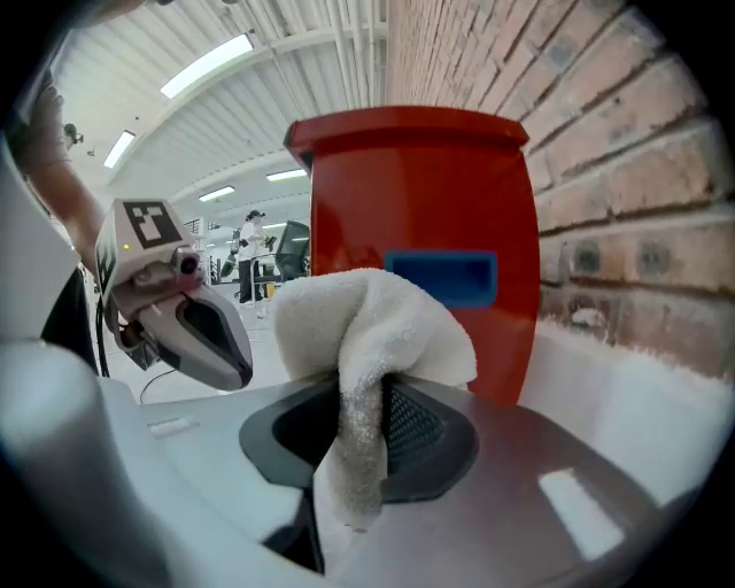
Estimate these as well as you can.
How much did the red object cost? I can't tell its price from the photo.
What is the depth value of point (324, 173)? (in cm) 10.9
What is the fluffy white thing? It is a white cloth, probably a towel.
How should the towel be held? Gently but firmly, by a fold.
If I'm looking through this camera, how far away is the cloth at pixel (368, 346)? (in cm) 9.3
Check whether the distance from the camera to point (312, 380) is below 20 centimeters. (Y/N) Y
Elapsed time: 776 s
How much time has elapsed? 776 s
Find out if point (383, 349) is farther than 7 centimeters from the camera
(Y/N) Y
